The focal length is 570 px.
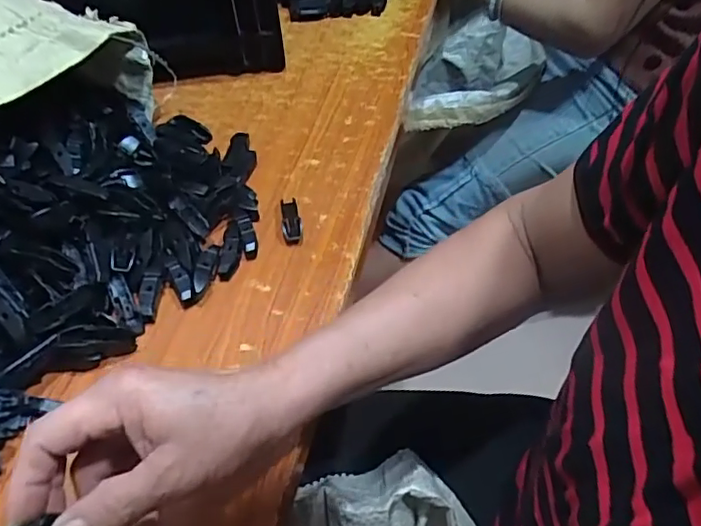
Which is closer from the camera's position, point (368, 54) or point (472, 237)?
point (472, 237)

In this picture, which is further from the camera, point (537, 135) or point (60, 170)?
point (537, 135)

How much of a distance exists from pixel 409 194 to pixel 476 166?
0.396 ft

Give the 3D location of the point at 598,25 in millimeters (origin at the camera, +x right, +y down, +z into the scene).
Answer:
(296, -284, 670)

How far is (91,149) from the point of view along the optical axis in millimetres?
513

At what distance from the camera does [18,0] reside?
50.3 centimetres

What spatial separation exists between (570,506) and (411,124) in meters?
0.574

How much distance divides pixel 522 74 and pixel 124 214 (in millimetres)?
574

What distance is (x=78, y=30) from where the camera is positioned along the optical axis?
0.520m

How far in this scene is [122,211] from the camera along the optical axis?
488 mm

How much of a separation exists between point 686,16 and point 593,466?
2.092 feet

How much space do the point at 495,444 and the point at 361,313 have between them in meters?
0.218

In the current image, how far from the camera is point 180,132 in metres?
0.589

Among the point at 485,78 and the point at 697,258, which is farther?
the point at 485,78

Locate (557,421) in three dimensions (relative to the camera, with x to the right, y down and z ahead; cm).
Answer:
(11.5, 8.8, 31.7)

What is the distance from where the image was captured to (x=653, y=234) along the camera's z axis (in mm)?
274

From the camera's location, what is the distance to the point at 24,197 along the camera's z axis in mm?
462

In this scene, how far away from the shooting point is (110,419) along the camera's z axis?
10.74 inches

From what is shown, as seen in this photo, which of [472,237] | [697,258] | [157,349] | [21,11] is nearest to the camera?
[697,258]

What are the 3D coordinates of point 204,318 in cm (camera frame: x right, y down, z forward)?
(-11.6, 4.4, 45.8)

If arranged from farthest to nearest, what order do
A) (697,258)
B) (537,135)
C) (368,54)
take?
(537,135)
(368,54)
(697,258)

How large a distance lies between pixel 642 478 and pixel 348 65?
1.803 ft

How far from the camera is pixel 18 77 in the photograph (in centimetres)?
48.1
